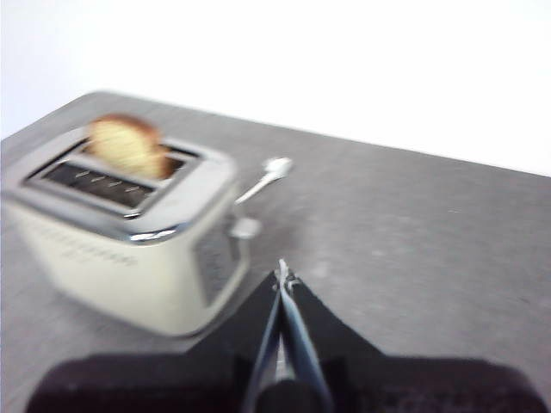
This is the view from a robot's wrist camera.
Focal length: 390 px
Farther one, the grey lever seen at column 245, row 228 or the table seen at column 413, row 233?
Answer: Probably the table.
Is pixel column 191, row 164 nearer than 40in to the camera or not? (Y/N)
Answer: Y.
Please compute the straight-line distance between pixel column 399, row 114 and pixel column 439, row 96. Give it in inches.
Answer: Around 3.0in.
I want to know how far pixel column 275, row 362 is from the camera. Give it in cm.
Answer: Around 12.3cm.
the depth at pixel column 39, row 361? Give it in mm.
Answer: The camera is 462mm from pixel column 39, row 361.
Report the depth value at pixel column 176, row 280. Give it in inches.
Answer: Approximately 15.5in.
